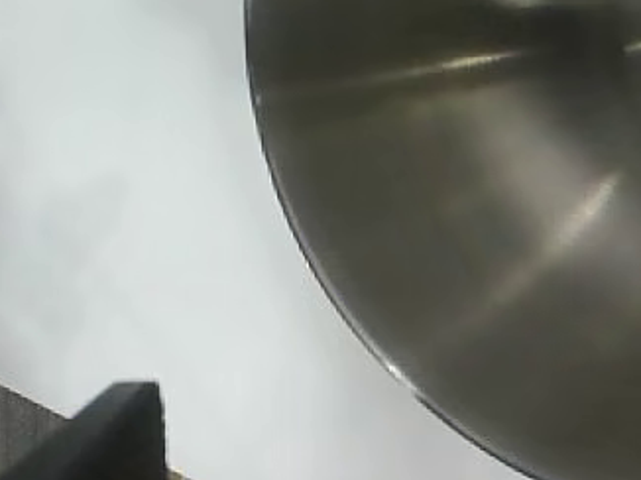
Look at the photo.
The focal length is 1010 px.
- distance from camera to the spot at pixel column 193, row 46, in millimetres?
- 336 millimetres
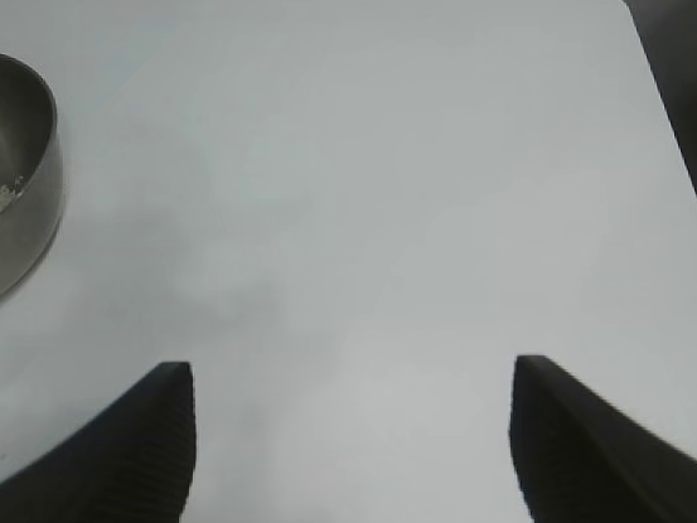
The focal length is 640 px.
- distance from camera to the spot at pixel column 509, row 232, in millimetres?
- 435 millimetres
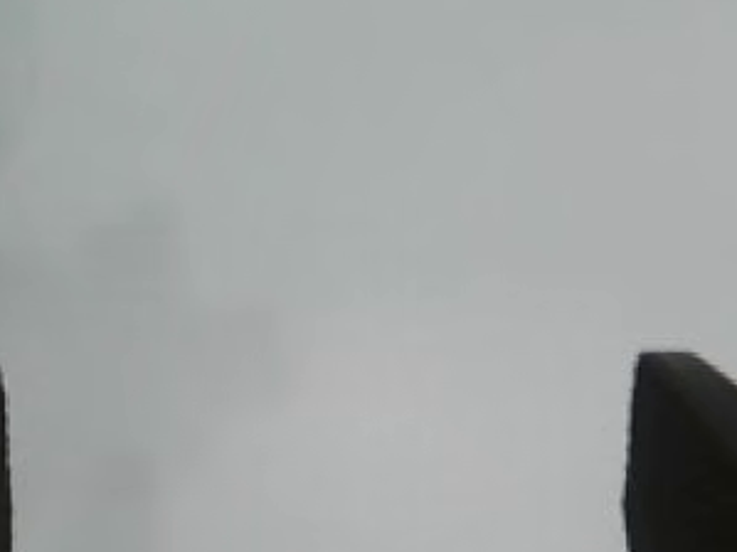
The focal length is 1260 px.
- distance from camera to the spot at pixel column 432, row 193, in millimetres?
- 419 millimetres
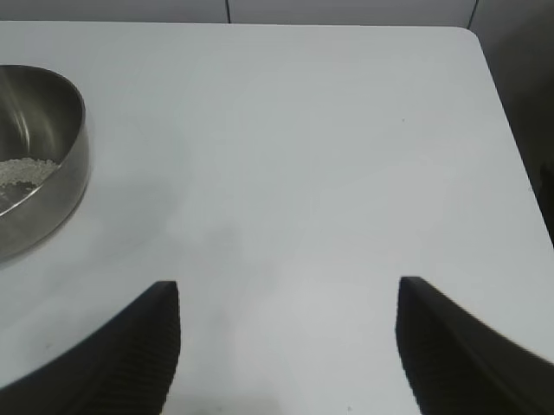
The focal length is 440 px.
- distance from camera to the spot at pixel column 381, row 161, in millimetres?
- 460 millimetres
